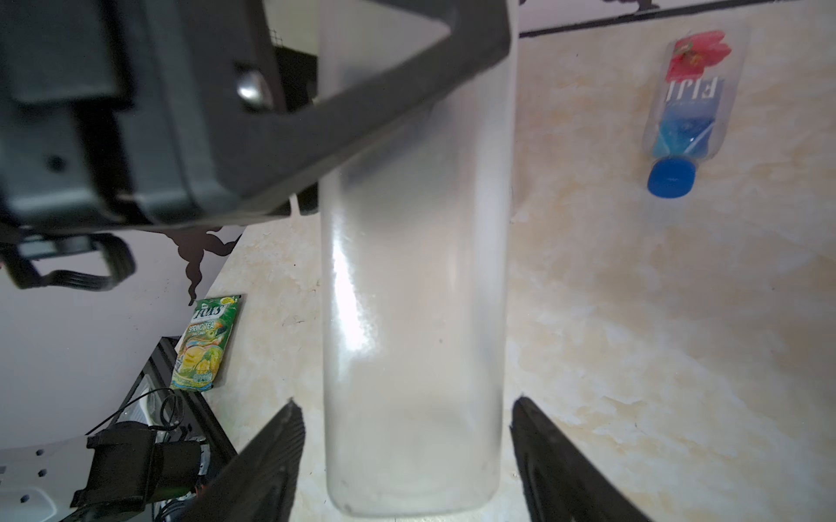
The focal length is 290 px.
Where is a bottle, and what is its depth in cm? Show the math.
Pixel: (686, 127)
Endpoints: (666, 198), (713, 30)
Size in pixels = sqrt((713 - 666)^2 + (198 - 30)^2) = 174 px
True size: about 15.1 cm
Distance from the camera = focal length * true size / size in pixels = 290 * 15.1 / 174 = 25.2 cm
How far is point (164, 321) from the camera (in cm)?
62.6
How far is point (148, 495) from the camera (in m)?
0.33
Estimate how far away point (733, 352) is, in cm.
22.0
